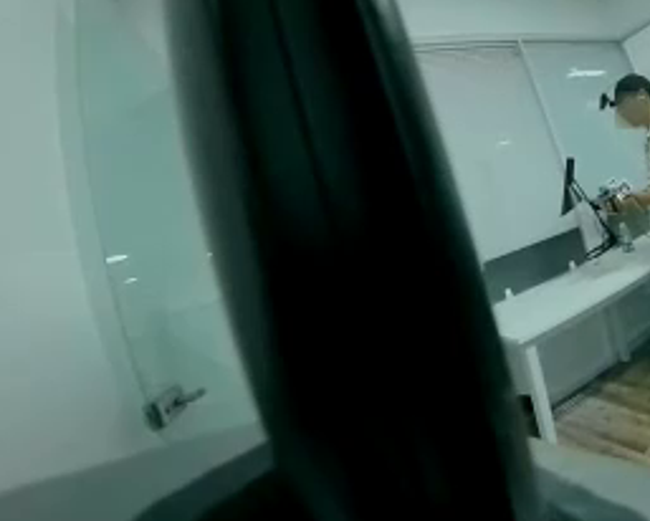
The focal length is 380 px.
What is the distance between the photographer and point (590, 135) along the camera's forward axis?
7.015 ft

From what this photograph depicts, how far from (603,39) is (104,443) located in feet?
11.806

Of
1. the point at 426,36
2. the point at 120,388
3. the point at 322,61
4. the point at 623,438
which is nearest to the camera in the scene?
the point at 322,61

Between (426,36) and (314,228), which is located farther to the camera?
(426,36)

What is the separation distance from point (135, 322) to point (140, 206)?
1.323ft

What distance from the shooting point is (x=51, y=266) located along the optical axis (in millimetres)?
739

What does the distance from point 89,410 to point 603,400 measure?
90.84 inches

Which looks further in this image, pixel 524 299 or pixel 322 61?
pixel 524 299

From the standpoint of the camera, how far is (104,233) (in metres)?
0.957

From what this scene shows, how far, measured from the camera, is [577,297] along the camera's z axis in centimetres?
155.8

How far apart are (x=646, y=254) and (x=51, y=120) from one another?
2660 millimetres

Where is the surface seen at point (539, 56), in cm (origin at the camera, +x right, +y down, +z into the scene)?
(141.7, -138.1, 208.9)

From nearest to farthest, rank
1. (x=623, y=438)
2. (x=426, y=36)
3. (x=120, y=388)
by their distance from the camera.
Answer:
(x=120, y=388) < (x=623, y=438) < (x=426, y=36)

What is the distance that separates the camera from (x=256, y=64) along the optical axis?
47 millimetres

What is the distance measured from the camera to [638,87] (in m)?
1.258

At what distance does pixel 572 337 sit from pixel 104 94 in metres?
2.553

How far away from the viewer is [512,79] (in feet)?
6.738

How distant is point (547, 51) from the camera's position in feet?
6.894

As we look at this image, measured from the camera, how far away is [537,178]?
2060mm

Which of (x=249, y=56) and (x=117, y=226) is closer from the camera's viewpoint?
(x=249, y=56)

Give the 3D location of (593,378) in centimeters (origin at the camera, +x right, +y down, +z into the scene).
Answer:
(163.7, 78.0, 198.3)

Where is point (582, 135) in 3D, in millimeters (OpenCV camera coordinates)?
(1733, -845, 2125)

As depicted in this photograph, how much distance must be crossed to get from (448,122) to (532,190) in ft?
2.206
